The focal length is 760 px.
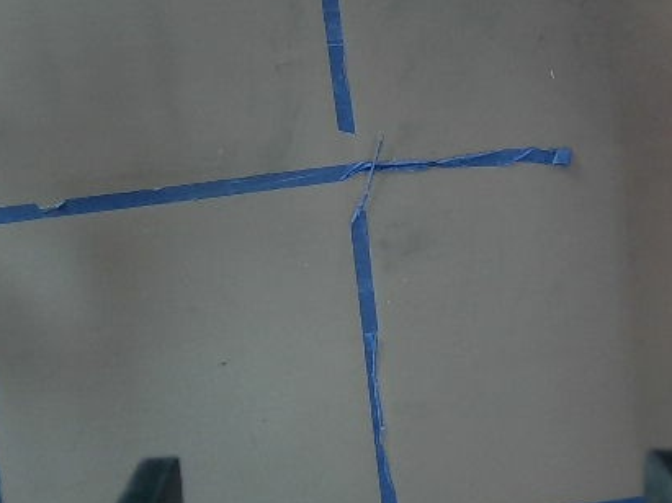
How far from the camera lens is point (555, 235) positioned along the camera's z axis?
1.522 ft

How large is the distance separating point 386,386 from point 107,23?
27.5 cm

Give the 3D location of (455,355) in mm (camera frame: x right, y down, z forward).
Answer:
(74, 64, 474)

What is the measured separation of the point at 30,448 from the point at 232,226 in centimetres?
18.5

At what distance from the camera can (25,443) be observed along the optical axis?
47.6cm

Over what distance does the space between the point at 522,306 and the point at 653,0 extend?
201 mm

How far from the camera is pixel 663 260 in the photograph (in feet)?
1.535

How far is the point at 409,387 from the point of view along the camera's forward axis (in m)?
0.476

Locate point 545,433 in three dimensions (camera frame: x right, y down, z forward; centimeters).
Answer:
(13.1, 11.4, 48.3)

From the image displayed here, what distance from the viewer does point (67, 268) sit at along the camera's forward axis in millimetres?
460

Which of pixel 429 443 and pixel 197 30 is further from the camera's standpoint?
pixel 429 443

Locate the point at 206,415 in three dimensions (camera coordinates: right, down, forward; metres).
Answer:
(-0.079, 0.100, 0.476)

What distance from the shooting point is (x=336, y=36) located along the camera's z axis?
17.42 inches

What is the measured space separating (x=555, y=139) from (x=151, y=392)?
29.0cm

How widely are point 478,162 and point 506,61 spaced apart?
2.47 inches

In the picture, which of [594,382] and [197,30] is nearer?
[197,30]

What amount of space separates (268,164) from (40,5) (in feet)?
0.529

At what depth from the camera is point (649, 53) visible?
0.448 meters

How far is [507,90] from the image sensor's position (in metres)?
0.449

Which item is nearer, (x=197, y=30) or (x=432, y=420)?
(x=197, y=30)

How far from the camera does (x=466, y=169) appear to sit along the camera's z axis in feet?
1.497
